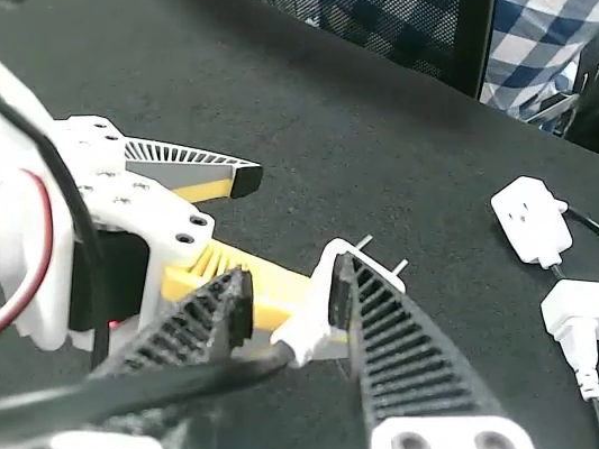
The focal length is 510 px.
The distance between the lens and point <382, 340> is 10 cm.
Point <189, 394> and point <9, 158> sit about 9 cm from each other.
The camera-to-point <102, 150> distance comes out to 17 cm.
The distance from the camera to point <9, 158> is 14 cm.
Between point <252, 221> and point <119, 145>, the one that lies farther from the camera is point <252, 221>.
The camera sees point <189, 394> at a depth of 9 cm.
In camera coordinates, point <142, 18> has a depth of 47 cm.
